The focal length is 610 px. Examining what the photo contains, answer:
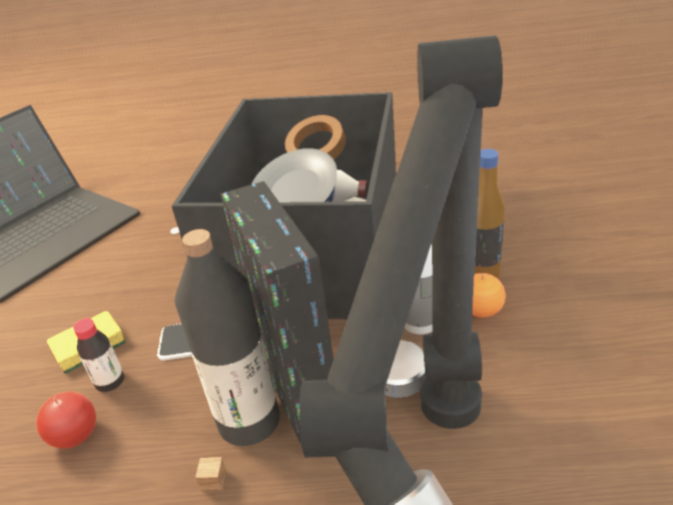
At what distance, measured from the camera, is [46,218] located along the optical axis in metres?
1.328

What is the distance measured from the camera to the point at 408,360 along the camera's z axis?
857 mm

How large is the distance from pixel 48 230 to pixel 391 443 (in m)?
1.055

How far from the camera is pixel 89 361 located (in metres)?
0.872

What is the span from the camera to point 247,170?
1.226 metres

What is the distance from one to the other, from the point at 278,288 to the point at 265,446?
28.6cm

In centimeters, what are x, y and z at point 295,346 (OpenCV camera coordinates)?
(-4.5, 10.5, 68.0)

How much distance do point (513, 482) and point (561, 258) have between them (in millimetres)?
459

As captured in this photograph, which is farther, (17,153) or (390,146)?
(17,153)

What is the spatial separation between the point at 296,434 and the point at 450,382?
213mm

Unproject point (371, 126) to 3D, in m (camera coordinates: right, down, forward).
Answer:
(0.068, -0.249, 1.204)

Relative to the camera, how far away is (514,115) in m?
1.526

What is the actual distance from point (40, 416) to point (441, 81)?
2.197 ft

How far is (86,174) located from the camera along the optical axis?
1.509 meters

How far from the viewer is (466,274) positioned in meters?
0.661

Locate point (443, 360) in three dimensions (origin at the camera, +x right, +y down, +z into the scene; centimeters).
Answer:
(13.0, 13.1, 74.4)

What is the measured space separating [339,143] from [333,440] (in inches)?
27.52

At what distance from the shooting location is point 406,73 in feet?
6.014

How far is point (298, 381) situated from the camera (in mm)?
712
